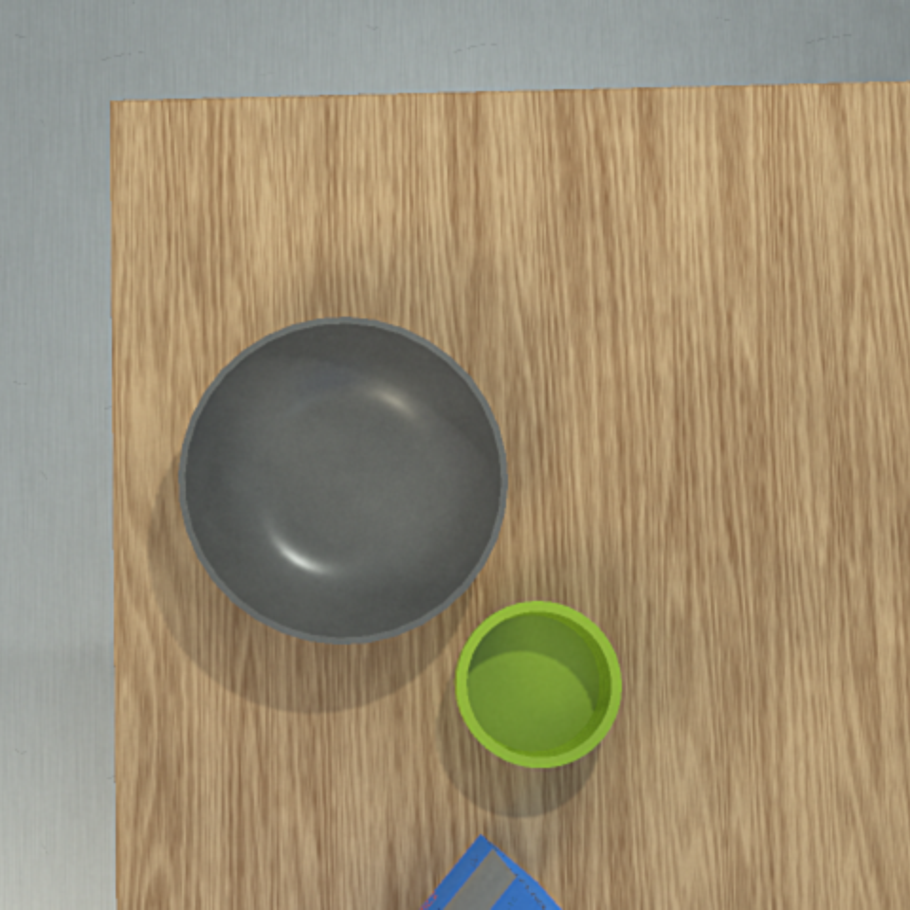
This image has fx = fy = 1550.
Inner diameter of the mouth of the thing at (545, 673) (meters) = 0.064
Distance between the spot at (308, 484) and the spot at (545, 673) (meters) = 0.139
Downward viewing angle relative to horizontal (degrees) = 81
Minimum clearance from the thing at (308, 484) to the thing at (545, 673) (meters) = 0.018
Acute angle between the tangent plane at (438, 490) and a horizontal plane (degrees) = 31
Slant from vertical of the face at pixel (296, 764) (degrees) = 90
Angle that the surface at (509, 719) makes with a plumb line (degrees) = 90
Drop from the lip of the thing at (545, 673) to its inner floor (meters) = 0.024
